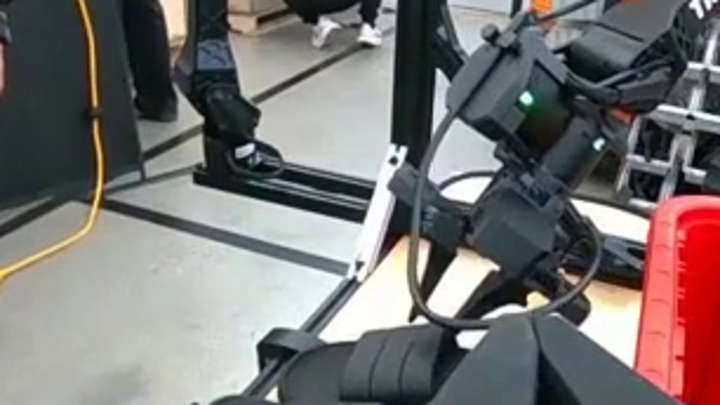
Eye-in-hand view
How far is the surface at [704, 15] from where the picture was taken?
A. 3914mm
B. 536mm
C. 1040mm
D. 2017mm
B

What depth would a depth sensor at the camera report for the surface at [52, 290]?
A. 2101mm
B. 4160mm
A

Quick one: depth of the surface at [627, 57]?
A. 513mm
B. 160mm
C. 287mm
A

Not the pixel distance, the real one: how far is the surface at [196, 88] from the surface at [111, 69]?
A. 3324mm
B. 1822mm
B

